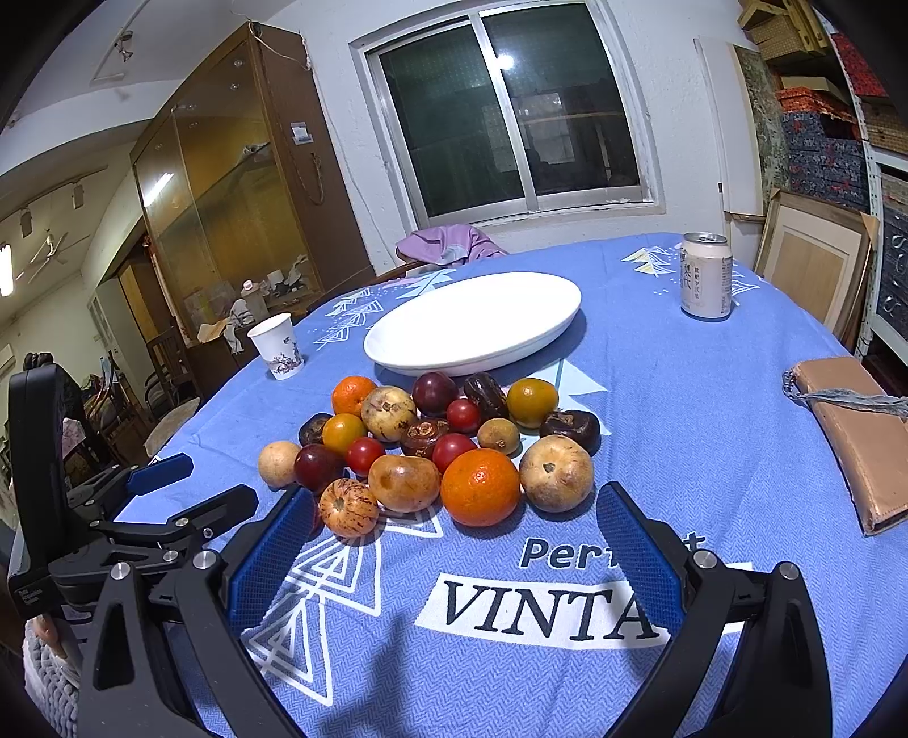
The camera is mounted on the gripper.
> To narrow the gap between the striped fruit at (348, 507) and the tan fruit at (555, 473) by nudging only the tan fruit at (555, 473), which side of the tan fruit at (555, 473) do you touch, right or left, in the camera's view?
right
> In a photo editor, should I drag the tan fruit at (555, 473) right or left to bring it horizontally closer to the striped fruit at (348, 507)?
left
